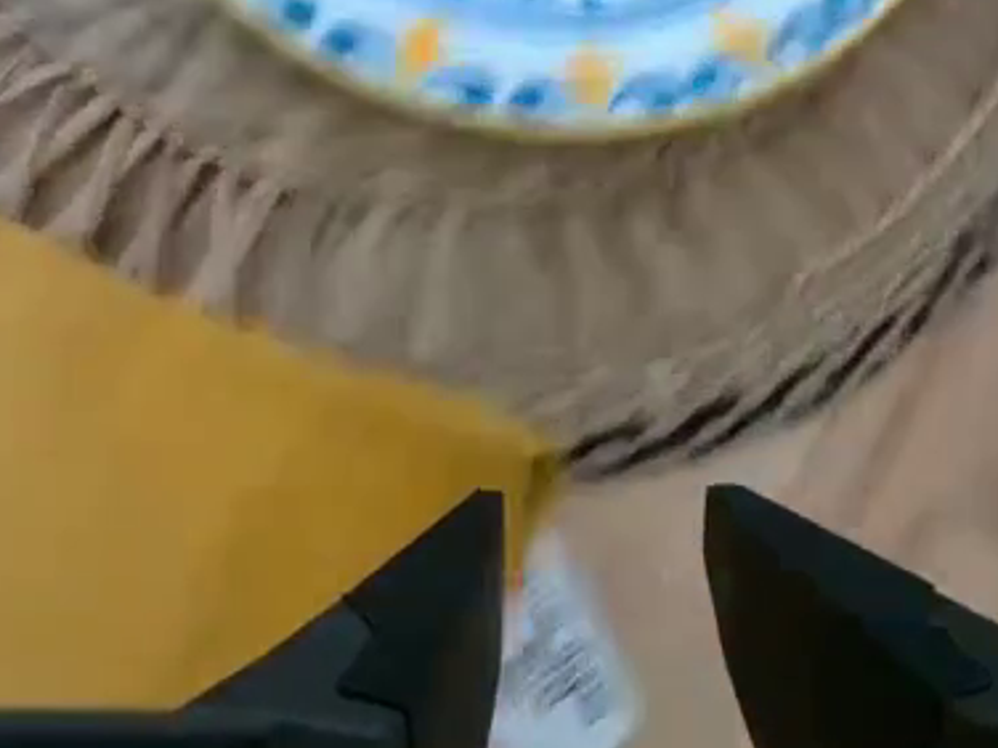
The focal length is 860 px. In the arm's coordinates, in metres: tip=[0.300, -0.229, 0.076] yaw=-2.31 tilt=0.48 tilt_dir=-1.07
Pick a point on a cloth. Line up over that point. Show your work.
Cloth: at (35, 489)
Where the gripper would land: (520, 502)
Error right in the picture ≈ -0.093 m
Error up in the picture ≈ 0.004 m
Picture right, in the arm's axes = (cos(yaw), sin(yaw)) = (cos(-2.31), sin(-2.31)) = (-0.674, -0.739)
Picture up, in the arm's axes = (-sin(yaw), cos(yaw)) = (0.739, -0.674)
Move = error right × picture right + error up × picture up = -0.093 × (-0.674, -0.739) + 0.004 × (0.739, -0.674) = (0.066, 0.066) m
Goal = tip + move = (0.300, -0.229) + (0.066, 0.066) = (0.366, -0.163) m
Distance to move = √(0.066² + 0.066²) = 0.093 m
Lined up to begin with (within 0.02 m)? 0.093 ≥ 0.02, so no
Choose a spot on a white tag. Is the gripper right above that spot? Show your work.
White tag: at (566, 709)
Where the gripper would land: (520, 502)
Error right in the picture ≈ 0.011 m
Error up in the picture ≈ -0.044 m
Picture right, in the arm's axes = (cos(yaw), sin(yaw)) = (cos(-2.31), sin(-2.31)) = (-0.674, -0.739)
Picture up, in the arm's axes = (-sin(yaw), cos(yaw)) = (0.739, -0.674)
Move = error right × picture right + error up × picture up = 0.011 × (-0.674, -0.739) + (-0.044) × (0.739, -0.674) = (-0.040, 0.022) m
Goal = tip + move = (0.300, -0.229) + (-0.040, 0.022) = (0.260, -0.207) m
Distance to move = √((-0.040)² + 0.022²) = 0.046 m
Lined up (within 0.02 m)? 0.046 ≥ 0.02, so no
